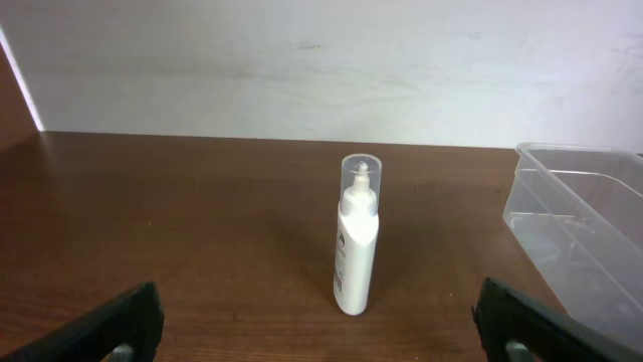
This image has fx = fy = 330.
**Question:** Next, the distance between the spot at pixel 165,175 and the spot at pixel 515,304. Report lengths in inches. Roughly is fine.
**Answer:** 20 inches

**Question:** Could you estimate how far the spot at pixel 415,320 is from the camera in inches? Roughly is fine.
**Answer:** 11 inches

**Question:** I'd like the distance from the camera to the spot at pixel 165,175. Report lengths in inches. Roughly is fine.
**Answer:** 19 inches

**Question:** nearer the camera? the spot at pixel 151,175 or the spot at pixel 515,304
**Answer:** The spot at pixel 515,304

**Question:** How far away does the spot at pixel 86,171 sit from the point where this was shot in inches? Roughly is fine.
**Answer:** 20 inches

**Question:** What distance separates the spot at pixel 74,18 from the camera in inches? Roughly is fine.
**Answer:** 21 inches

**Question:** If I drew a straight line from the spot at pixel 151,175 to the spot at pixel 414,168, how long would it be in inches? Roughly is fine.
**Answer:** 16 inches

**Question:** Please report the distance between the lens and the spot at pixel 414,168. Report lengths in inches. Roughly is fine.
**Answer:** 21 inches

